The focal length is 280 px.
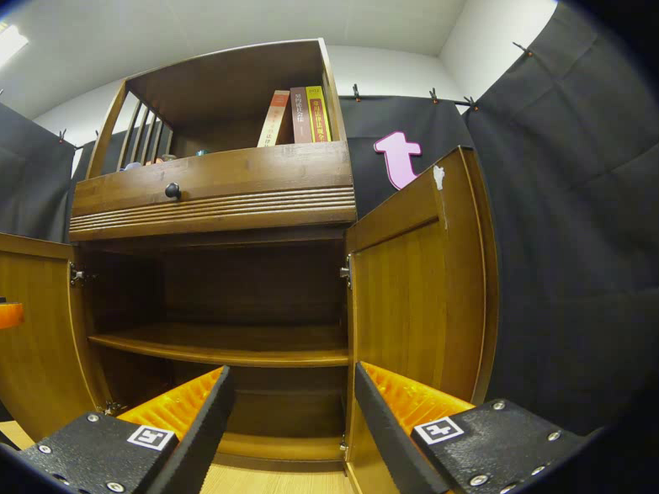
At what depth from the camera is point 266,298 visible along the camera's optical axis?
749 mm

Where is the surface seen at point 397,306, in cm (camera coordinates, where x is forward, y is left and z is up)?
(22.7, -6.1, -5.9)

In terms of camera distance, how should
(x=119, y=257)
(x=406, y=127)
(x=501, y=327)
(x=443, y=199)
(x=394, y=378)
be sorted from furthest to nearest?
(x=406, y=127) → (x=501, y=327) → (x=119, y=257) → (x=443, y=199) → (x=394, y=378)

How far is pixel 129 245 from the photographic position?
1.291ft

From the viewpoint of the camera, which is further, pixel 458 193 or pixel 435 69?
pixel 435 69

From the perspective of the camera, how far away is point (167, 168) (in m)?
0.391

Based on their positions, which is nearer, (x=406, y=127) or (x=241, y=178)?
(x=241, y=178)

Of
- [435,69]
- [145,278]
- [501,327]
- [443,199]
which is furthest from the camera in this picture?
[435,69]

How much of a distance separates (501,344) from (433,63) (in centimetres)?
234.2

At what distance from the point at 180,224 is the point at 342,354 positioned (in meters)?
0.366

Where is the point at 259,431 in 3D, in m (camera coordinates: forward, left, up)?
(0.539, 0.155, -0.559)

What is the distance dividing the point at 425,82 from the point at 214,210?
6.731 feet

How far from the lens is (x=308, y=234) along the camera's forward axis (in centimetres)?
41.2

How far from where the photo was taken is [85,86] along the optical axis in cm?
130.2

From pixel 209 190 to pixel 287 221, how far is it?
14.0 centimetres

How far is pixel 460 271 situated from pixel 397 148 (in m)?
0.946

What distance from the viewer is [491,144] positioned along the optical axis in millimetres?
916

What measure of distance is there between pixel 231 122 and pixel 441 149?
2.704 feet

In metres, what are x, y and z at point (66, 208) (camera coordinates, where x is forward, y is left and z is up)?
(0.816, 1.253, 0.211)

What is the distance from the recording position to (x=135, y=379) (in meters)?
0.509

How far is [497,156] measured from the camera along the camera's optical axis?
2.921 ft

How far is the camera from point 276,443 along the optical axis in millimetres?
485
